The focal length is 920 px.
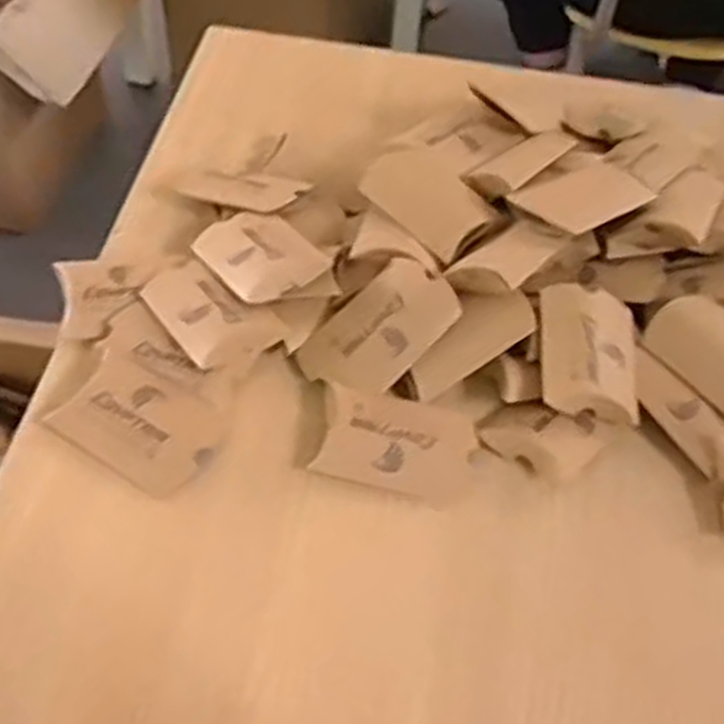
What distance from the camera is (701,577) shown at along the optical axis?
18.36 inches

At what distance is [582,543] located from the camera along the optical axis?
47.4 cm

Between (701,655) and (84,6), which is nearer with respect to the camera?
(701,655)

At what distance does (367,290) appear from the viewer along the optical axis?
21.44 inches

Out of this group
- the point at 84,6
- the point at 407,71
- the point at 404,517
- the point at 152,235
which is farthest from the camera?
the point at 84,6

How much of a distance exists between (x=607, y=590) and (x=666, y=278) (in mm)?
219

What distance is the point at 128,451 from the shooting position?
482 millimetres

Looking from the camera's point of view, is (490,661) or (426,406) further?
(426,406)

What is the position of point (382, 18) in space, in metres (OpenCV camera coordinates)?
(0.041, -0.673, 1.864)

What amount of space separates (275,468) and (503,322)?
157 mm

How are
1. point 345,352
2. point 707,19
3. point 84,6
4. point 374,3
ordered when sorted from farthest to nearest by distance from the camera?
point 374,3 → point 84,6 → point 707,19 → point 345,352

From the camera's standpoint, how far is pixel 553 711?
0.42m

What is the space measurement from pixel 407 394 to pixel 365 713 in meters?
0.19

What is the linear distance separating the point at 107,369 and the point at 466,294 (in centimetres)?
21.0

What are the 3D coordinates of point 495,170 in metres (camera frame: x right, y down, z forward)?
(0.088, -0.126, 0.618)

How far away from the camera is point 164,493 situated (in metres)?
0.47

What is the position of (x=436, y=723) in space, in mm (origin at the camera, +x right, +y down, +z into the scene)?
(34, 162, 403)

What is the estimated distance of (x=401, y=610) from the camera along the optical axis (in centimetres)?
43.8

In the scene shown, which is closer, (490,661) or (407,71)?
(490,661)

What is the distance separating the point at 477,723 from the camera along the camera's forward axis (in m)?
0.41

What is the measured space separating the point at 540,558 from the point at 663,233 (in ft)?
0.73

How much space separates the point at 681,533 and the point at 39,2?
54.76 inches

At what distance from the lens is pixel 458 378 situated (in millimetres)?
531
